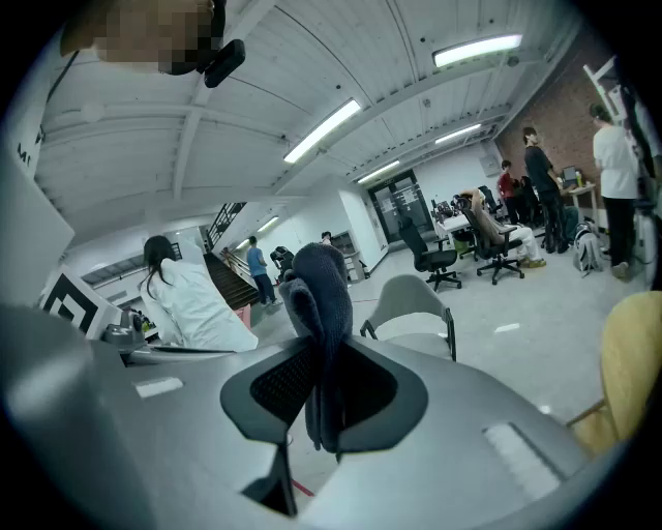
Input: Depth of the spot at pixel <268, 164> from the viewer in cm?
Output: 240 centimeters
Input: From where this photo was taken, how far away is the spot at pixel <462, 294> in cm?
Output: 157 centimeters
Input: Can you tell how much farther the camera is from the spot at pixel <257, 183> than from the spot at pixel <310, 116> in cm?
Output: 122 centimeters
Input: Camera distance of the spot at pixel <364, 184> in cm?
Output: 529 centimeters
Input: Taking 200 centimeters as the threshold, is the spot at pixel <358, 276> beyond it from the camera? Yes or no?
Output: yes
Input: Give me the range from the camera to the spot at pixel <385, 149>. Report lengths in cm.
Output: 326 centimeters
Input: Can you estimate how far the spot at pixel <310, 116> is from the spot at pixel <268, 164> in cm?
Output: 114 centimeters
